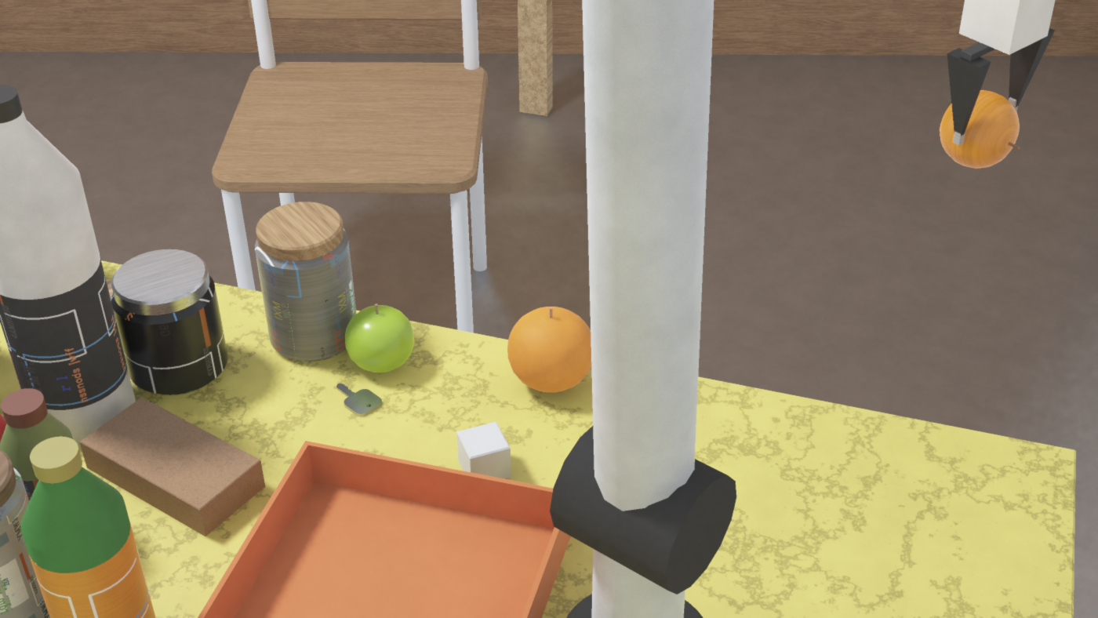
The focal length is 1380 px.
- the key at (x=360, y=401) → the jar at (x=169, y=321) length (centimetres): 17.6
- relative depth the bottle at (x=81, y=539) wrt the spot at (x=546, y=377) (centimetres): -28.8
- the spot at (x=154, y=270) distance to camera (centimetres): 119.4
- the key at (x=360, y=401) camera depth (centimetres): 120.9
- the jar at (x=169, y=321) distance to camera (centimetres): 116.8
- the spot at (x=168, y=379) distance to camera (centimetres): 120.3
